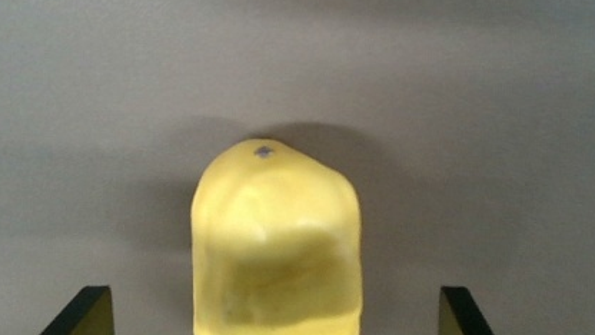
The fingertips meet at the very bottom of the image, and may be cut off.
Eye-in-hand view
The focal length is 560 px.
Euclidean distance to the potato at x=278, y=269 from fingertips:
2.1 centimetres
